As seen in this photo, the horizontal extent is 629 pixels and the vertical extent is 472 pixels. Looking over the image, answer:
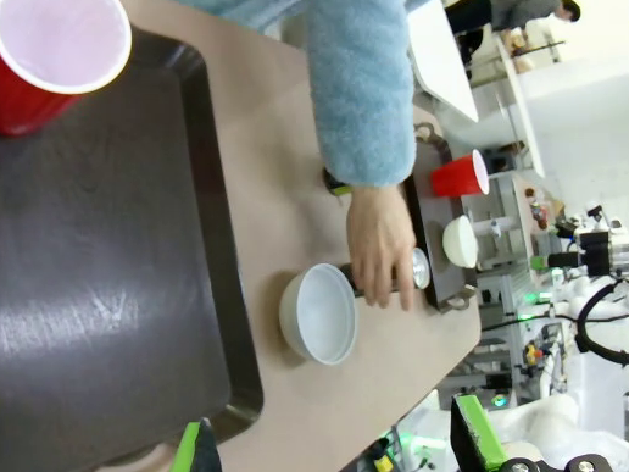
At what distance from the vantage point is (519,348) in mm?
2132

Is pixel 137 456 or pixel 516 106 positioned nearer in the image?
pixel 137 456

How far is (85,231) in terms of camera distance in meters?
0.319

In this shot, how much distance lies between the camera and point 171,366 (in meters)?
0.366

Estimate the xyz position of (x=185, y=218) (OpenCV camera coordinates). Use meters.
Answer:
(-0.122, -0.017, 0.407)

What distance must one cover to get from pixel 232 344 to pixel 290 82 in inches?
14.19

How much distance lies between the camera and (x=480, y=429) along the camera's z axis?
10.4 centimetres

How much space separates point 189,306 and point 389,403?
1.242ft

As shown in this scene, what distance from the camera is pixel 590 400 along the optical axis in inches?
80.19

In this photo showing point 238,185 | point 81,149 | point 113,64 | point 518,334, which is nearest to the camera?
point 113,64

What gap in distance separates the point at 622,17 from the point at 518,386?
321.9cm

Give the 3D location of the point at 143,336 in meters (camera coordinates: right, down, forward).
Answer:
(-0.145, 0.084, 0.348)

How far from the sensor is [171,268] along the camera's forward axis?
1.263ft

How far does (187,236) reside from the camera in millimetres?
406

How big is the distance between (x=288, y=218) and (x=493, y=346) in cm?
207.1

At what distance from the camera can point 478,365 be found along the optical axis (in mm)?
2265

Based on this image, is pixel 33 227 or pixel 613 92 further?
pixel 613 92

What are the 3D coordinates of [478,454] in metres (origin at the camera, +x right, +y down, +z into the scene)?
(0.041, 0.054, 0.096)

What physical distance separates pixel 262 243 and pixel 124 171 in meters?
0.174

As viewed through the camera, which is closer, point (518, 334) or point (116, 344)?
point (116, 344)

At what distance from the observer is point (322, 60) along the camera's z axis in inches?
17.19

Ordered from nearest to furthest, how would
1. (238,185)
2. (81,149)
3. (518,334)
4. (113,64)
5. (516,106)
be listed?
1. (113,64)
2. (81,149)
3. (238,185)
4. (518,334)
5. (516,106)

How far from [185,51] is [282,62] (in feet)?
0.625
